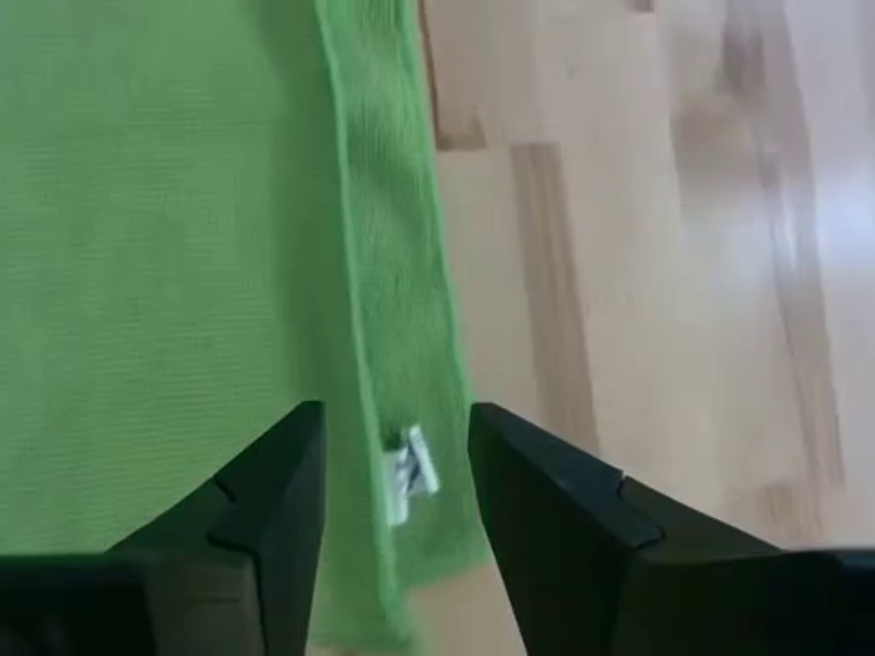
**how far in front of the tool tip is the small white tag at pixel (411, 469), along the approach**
Approximately 0.059 metres.

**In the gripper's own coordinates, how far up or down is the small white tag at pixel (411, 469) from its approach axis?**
Down 0.048 metres.

